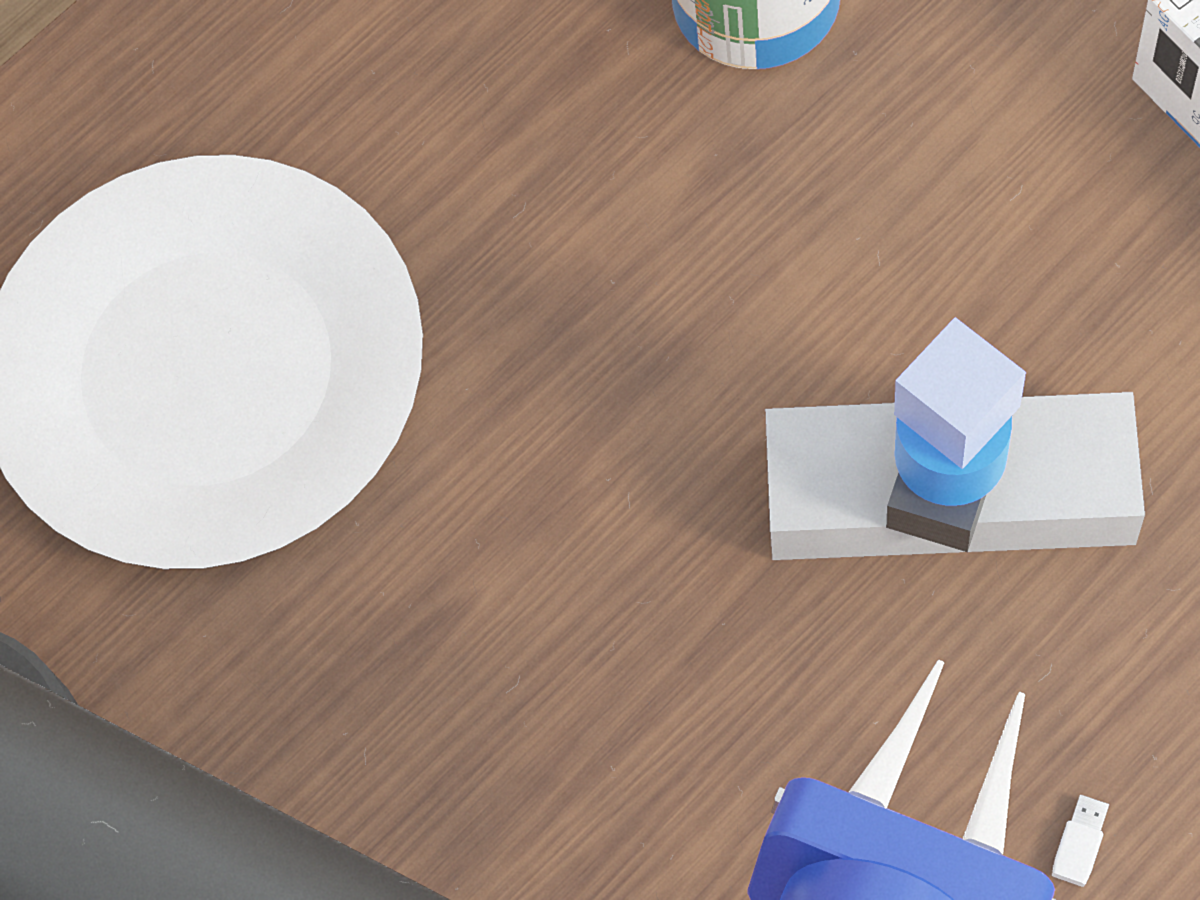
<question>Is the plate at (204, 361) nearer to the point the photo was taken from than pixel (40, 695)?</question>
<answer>No</answer>
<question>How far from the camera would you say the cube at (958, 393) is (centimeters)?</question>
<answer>103.3cm</answer>
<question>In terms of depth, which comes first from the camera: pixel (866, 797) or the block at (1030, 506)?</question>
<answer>Pixel (866, 797)</answer>
